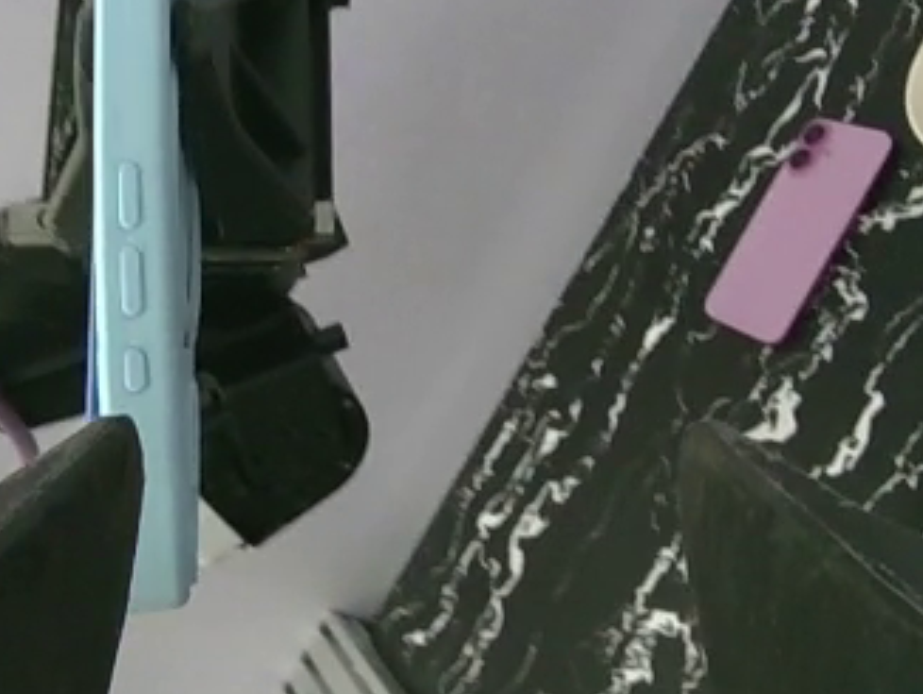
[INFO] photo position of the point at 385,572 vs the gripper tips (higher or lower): lower
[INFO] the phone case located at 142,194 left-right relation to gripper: left
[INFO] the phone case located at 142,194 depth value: 0.18 m
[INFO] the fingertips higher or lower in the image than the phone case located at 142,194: lower
